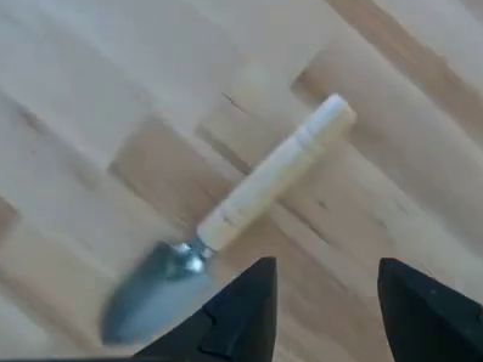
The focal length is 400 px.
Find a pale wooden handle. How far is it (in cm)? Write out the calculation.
Pixel: (287, 162)
Edges: (204, 243), (347, 104)
Apparent size = √((347 − 204)² + (243 − 104)²) = 199 px
True size ≈ 10.1 cm
Depth = focal length × true size / apparent size = 400 × 10.1 / 199 = 20.3 cm
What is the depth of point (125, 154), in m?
0.20
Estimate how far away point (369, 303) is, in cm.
21.3
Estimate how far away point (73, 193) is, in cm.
19.8
